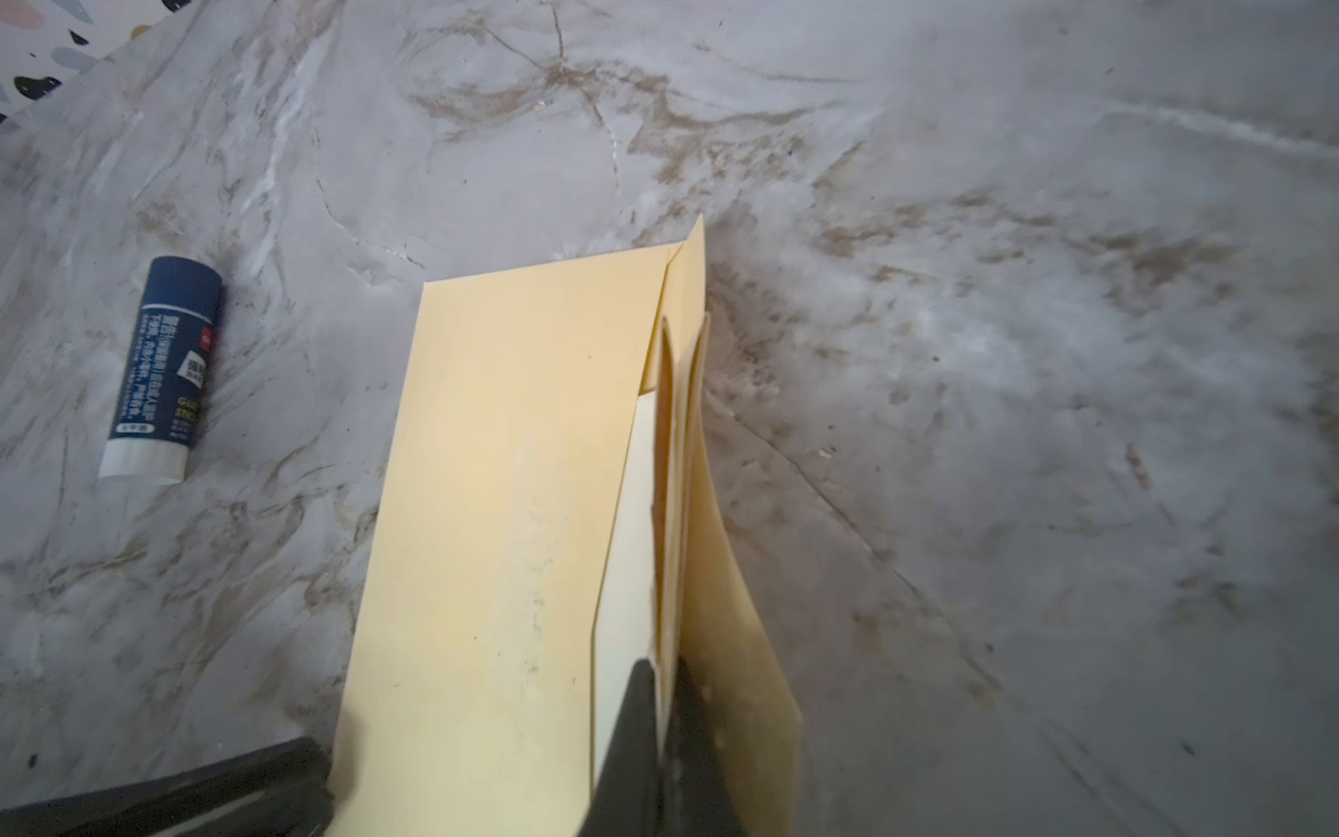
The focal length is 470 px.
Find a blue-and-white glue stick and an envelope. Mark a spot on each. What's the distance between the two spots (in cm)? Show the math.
Blue-and-white glue stick: pixel (155, 420), depth ≈ 20.3 cm
Envelope: pixel (551, 568), depth ≈ 14.0 cm
Gap across the image ≈ 18.9 cm
Depth gap = 20.3 - 14.0 = 6.3 cm
Total distance = √(gap across the image² + depth gap²) = √(18.9² + 6.3²) = 19.9 cm
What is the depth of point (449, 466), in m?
0.162
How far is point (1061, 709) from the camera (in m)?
0.094
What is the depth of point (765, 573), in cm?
12.0
